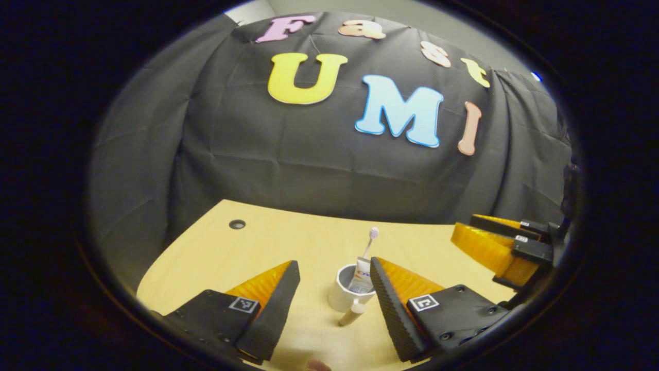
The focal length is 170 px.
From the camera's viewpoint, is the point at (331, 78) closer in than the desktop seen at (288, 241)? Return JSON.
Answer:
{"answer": false}
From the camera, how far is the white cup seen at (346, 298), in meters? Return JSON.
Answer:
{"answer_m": 0.219}
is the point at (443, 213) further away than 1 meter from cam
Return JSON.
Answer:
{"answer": false}
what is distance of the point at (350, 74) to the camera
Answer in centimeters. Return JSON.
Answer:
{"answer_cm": 51.2}
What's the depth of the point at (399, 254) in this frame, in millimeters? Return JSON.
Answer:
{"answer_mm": 453}
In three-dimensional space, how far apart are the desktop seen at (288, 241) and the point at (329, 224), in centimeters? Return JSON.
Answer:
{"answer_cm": 18.3}
